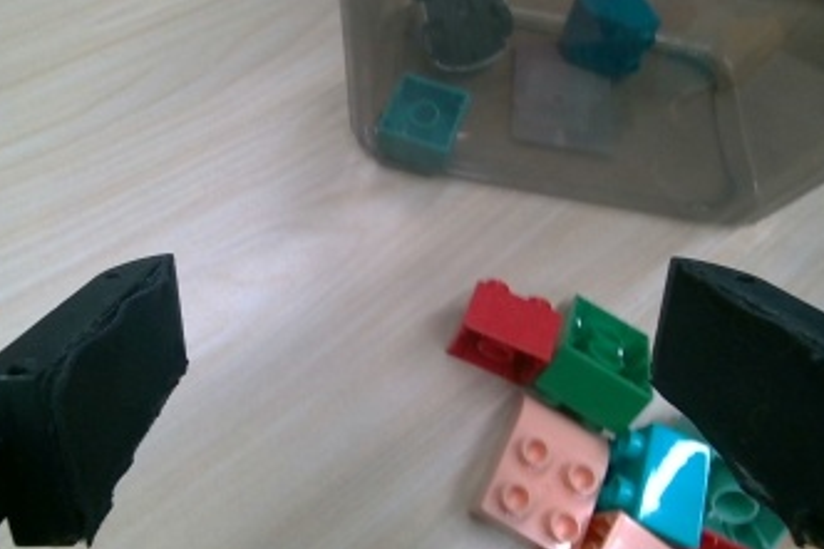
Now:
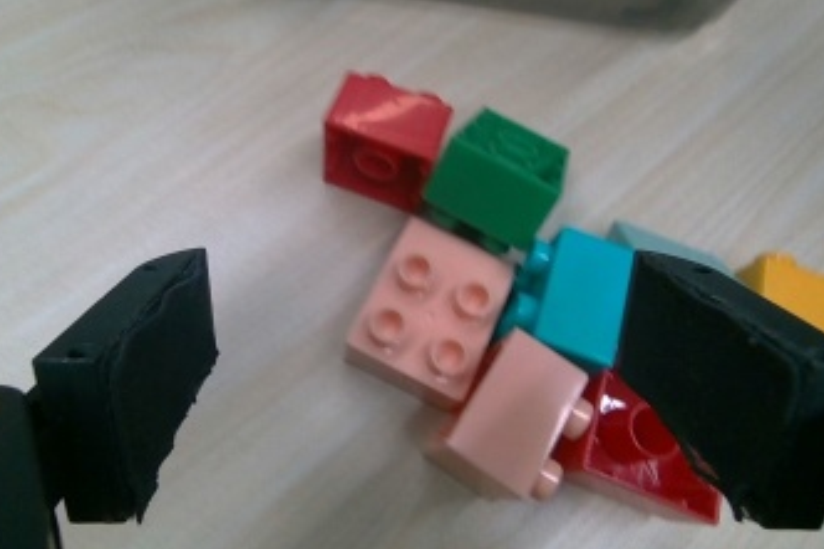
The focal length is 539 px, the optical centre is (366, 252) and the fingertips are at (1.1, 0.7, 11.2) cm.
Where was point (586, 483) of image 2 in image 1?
out of view
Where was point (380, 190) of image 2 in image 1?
[495, 366]
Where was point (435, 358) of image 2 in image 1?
[553, 527]
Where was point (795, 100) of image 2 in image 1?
out of view
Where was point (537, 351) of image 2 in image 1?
[639, 533]
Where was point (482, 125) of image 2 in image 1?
[579, 318]
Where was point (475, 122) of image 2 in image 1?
[574, 317]
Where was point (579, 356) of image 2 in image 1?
[674, 540]
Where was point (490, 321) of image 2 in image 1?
[593, 496]
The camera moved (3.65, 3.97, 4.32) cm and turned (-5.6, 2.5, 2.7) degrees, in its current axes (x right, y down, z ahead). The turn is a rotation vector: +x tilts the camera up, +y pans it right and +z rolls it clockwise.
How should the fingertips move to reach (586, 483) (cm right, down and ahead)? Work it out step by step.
In image 1: out of view, so can't triangulate
Estimated depth: about 13.1 cm
Right of the camera = (x - centre x) * depth / focal length = (586 - 366) * 13.1 / 539 = 5.3 cm
Down from the camera = (y - centre y) * depth / focal length = (483 - 252) * 13.1 / 539 = 5.6 cm
Offset = (right, down, depth) - fingertips = (5.3, 5.6, 13.1) - (1.1, 0.7, 11.2) = (4.2, 4.9, 1.9) cm
Between the fingers? no
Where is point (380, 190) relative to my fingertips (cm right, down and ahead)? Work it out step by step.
In image 1: (495, 366)
Lens distortion: small
Without the rotation = (495, 366) rotated by (5.6, -2.5, -2.7) degrees = (472, 306)
Disparity in y = 306 - 190 = 116 px
Pixels from centre = 306 - 252 = 54 px
Depth = (focal length * move down - pixels from centre * move ahead) / disparity = (539 * 3.97 - 54 * 4.32) / 116 = (2139.83 - 233.28) / 116 = 1906.55 / 116 = 16.4 cm
Right of the camera = (x - centre x) * depth / focal length = (380 - 366) * 16.4 / 539 = 0.4 cm
Down from the camera = (y - centre y) * depth / focal length = (190 - 252) * 16.4 / 539 = -1.9 cm
Offset = (right, down, depth) - fingertips = (0.4, -1.9, 16.4) - (1.1, 0.7, 11.2) = (-0.7, -2.6, 5.2) cm
Between the fingers? no
